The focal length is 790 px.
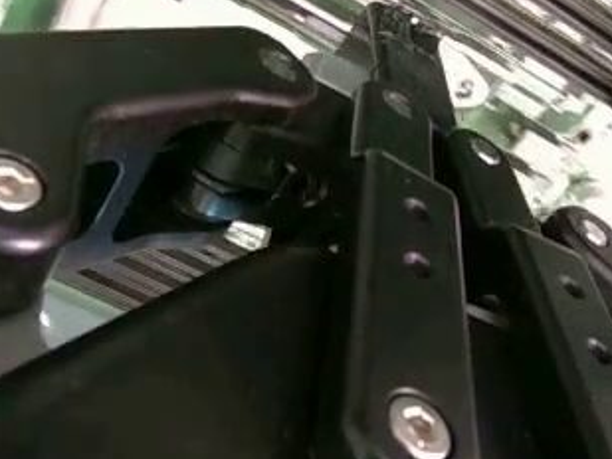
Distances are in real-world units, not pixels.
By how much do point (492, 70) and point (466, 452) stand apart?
12.9cm

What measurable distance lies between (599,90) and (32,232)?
0.144 m

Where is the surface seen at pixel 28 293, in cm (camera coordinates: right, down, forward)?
(-2.7, 0.6, 7.9)

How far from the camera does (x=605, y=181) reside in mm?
198

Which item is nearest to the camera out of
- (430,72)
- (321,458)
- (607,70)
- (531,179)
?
(321,458)

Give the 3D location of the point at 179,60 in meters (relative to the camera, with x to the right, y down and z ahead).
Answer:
(-0.017, -0.023, 0.107)

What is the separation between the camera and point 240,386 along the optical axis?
0.073 meters

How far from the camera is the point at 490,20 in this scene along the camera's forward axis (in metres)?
0.172

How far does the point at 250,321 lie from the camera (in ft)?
0.264

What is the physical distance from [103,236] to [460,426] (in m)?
0.054

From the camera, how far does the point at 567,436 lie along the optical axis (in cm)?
8.1

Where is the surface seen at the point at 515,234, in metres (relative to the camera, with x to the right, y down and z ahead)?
(0.029, 0.001, 0.107)

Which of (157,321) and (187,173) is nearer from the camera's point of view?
(157,321)

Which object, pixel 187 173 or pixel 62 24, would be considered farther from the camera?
pixel 62 24

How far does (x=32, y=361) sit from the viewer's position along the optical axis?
0.226 ft

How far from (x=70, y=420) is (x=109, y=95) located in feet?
0.144

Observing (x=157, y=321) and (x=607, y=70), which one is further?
(x=607, y=70)

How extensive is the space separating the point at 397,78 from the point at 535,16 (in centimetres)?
5.0

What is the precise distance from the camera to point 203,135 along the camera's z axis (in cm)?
11.3

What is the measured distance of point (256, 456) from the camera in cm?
6.8

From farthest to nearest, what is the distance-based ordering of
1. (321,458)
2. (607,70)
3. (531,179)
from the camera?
(531,179)
(607,70)
(321,458)

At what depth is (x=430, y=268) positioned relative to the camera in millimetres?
91
